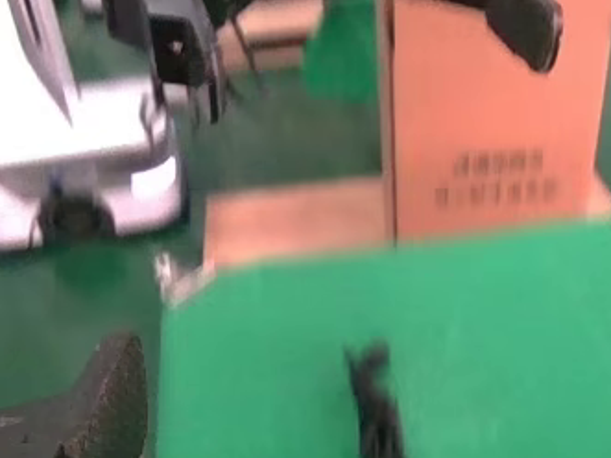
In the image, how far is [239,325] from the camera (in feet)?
2.500

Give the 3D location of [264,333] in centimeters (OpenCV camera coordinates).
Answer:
(-3.7, 9.8, 74.9)

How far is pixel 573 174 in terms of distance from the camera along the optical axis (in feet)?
2.705

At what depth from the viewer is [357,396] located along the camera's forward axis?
2.156 feet

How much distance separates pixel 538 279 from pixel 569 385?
13.7cm

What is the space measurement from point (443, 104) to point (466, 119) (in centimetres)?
2.8

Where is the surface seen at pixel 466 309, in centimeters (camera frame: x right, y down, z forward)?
(15.1, 7.6, 74.7)

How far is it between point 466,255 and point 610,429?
244 mm

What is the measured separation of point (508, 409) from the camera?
2.110 feet

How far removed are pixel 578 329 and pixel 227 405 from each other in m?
0.320

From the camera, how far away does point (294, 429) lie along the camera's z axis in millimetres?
651

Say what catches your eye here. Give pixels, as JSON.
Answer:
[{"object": "power cord", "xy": [379, 438]}]

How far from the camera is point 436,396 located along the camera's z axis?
0.664m

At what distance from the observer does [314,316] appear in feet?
2.494

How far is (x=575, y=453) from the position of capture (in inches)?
23.63
